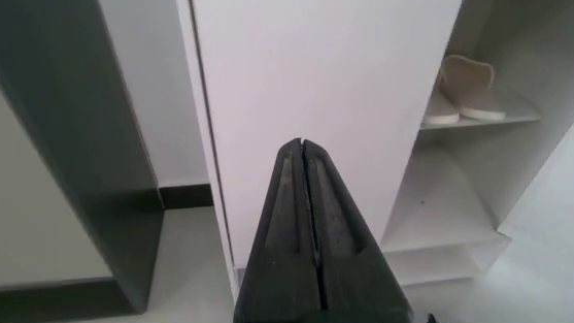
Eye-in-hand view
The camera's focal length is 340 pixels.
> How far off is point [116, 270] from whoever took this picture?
about 54.9 centimetres
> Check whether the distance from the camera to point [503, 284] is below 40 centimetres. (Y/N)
N
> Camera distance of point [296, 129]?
about 40.3 centimetres
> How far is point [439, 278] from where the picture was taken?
about 72.4 centimetres
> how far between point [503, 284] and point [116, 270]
about 77.7 centimetres
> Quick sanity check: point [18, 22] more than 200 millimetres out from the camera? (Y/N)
Y
